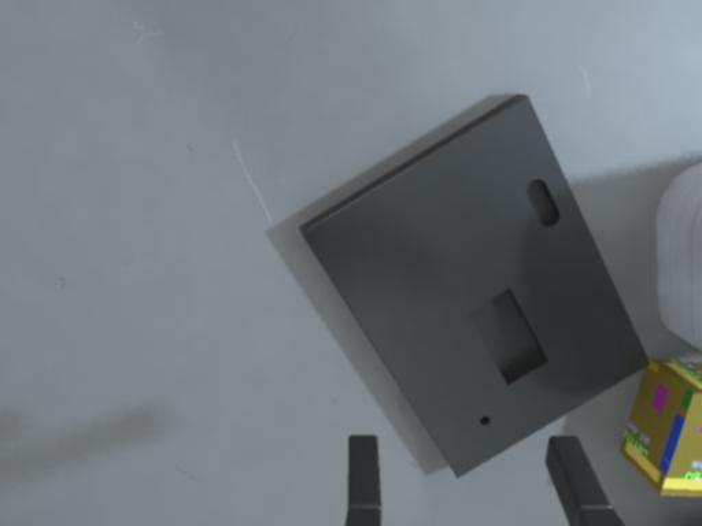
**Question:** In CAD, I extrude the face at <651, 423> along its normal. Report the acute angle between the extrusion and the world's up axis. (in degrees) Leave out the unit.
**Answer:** 90

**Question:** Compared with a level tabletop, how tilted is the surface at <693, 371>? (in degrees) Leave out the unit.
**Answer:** 90

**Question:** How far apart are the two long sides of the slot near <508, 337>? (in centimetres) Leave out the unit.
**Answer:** 1.8

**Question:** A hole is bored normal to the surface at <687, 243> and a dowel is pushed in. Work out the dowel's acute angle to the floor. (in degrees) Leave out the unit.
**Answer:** 0

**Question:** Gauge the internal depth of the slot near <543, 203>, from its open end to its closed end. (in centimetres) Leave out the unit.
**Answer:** 0.6

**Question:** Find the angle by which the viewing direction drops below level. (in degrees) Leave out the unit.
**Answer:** 71

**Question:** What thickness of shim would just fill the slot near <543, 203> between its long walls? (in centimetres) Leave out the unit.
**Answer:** 0.8

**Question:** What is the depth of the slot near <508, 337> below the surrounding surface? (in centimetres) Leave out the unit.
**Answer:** 0.7

